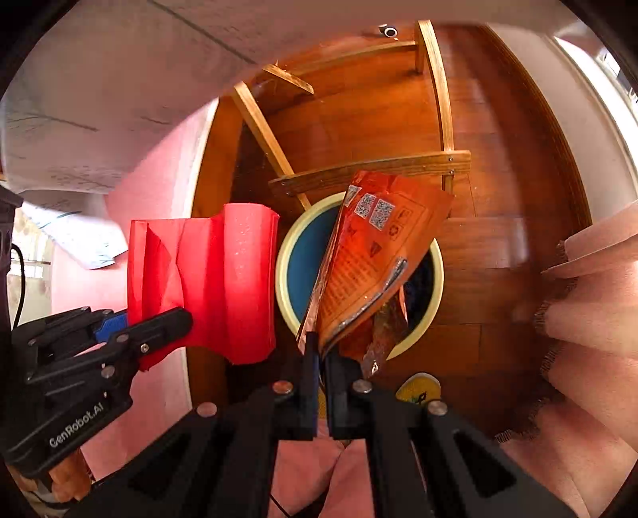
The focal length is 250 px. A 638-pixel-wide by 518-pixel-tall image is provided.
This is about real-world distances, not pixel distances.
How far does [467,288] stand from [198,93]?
552 millimetres

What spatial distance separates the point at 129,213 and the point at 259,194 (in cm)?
45.0

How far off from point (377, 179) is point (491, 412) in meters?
0.606

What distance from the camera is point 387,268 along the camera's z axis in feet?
0.325

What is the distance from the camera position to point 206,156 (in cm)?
47.7

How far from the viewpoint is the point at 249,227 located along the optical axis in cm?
13.1

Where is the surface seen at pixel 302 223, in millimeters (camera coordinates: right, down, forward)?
(-25, -75, 355)

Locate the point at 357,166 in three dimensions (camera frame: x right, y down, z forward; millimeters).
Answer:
(70, -199, 416)

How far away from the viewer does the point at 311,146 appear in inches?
25.85

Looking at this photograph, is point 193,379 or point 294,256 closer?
point 294,256

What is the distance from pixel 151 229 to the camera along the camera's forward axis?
120 millimetres

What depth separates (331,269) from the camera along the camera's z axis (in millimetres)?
125

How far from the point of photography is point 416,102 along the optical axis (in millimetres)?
536

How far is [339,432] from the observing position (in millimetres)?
65

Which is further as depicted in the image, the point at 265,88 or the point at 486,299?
the point at 265,88

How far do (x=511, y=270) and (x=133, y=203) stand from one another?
0.759 meters

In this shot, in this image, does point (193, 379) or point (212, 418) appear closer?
point (212, 418)

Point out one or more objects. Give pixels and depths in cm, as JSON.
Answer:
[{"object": "brown wooden floor", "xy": [499, 247], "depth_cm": 43.6}, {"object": "orange foil snack bag", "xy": [371, 259], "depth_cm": 10.8}]
